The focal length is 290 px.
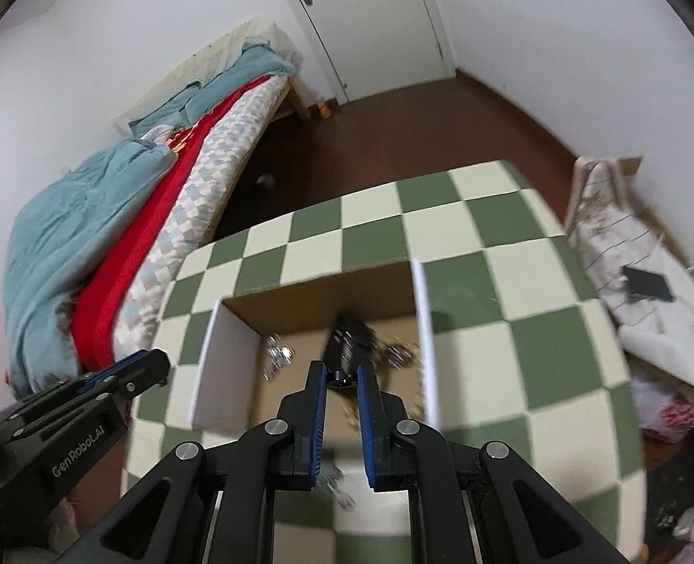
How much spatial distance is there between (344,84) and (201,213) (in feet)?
5.85

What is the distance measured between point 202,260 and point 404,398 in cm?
37.9

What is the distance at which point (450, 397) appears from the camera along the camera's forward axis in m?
0.20

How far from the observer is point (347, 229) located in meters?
0.35

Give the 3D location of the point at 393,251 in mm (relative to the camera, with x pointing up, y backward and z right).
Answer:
(32, -304, 49)

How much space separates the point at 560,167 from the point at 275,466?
4.274 feet

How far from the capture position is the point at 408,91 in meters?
1.72

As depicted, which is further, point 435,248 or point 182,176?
point 182,176

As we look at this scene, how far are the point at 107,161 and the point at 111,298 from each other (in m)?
0.68

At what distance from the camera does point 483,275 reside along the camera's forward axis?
0.819 feet

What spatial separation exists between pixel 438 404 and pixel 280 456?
0.550 feet

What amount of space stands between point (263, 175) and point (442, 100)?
1.18 metres

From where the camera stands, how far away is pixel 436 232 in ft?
0.98

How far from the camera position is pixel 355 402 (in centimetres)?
22.3

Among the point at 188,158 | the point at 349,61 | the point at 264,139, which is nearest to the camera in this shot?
the point at 188,158

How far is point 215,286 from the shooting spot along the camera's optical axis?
1.245ft

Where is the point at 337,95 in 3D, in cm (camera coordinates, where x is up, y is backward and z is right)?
(139.2, -185.9, -6.7)

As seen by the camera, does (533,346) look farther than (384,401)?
Yes

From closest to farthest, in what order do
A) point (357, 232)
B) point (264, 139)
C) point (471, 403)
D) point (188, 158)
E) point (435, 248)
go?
point (471, 403) < point (435, 248) < point (357, 232) < point (188, 158) < point (264, 139)

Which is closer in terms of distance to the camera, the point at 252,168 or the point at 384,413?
the point at 384,413

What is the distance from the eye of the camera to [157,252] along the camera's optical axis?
0.50m

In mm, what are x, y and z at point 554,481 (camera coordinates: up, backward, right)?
(-138, -129, 149)

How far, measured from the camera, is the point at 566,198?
2.583 ft
